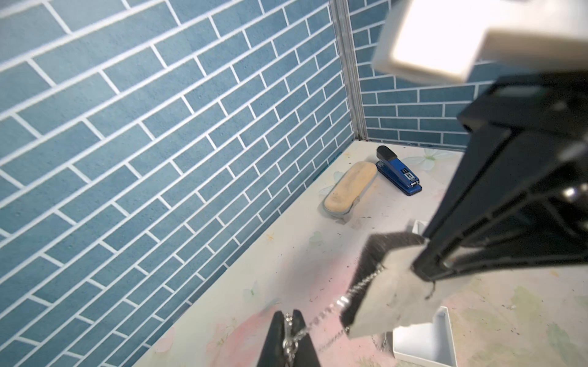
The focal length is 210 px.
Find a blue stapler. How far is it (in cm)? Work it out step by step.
Position in the image: (393, 168)
Endpoints: (376, 152), (417, 192)
Size in pixels = √((417 − 376)² + (192 − 152)²) = 57 px
Physical size ≈ 14.8 cm
Depth = focal length × physical size / size in pixels = 210 × 14.8 / 57 = 54.5 cm
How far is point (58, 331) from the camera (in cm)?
38.6
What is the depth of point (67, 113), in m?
0.330
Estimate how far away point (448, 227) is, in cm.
9.9
